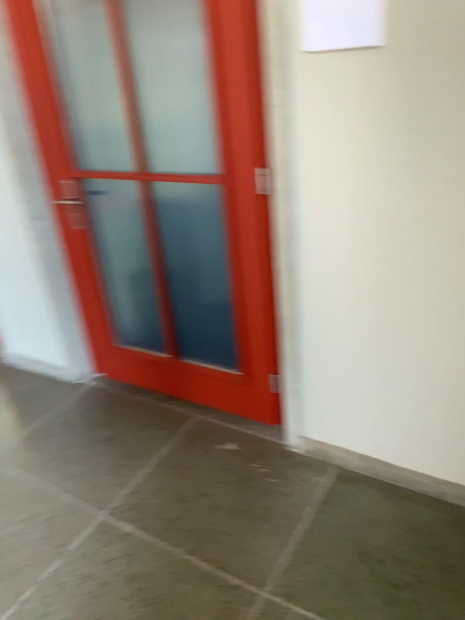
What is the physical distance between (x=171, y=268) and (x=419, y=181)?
1106 mm

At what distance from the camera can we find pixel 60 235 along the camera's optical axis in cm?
236

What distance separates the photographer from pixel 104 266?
2457 millimetres

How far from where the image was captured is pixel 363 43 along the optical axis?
54.0 inches

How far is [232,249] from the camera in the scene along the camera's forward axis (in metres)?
1.95

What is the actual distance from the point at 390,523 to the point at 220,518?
59 centimetres

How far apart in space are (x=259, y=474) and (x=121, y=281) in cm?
104

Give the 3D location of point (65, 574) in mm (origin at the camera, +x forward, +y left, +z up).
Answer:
(1718, 556, -907)

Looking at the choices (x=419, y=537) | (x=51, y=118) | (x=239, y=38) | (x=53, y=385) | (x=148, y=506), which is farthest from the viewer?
(x=53, y=385)

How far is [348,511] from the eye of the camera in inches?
72.4

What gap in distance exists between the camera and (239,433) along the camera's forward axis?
7.43 ft

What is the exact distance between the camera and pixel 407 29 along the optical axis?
4.30 feet

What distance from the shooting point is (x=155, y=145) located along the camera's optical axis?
6.45ft

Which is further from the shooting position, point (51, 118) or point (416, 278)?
point (51, 118)

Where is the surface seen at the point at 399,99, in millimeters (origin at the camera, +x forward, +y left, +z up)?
(1385, -454, 551)

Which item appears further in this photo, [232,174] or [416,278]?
[232,174]

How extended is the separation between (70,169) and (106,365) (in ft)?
3.21

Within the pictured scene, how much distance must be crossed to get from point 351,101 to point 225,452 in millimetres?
1442

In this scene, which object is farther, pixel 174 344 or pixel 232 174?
pixel 174 344

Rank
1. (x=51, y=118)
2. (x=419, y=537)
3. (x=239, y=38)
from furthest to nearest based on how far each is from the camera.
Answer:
(x=51, y=118) > (x=419, y=537) > (x=239, y=38)

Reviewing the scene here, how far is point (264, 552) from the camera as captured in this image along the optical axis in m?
1.72

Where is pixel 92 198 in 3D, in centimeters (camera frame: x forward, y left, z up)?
(271, 74, 55)

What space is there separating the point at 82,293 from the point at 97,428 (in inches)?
25.5
